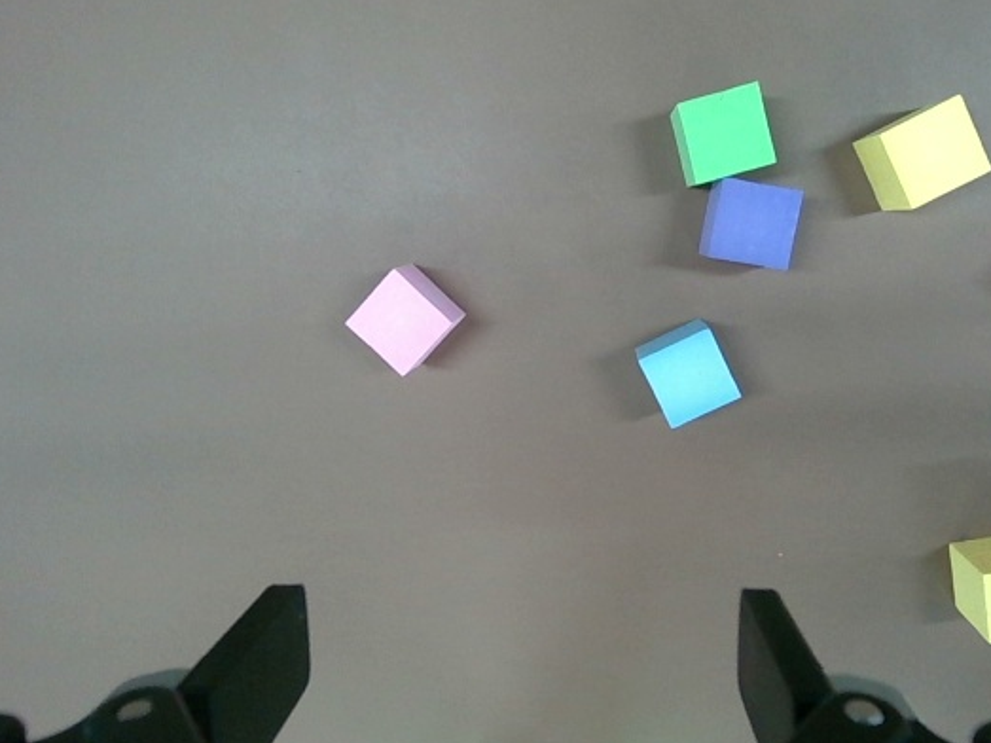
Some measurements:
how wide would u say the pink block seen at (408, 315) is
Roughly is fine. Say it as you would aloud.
six centimetres
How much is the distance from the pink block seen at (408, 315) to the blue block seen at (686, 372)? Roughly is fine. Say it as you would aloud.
twenty-two centimetres
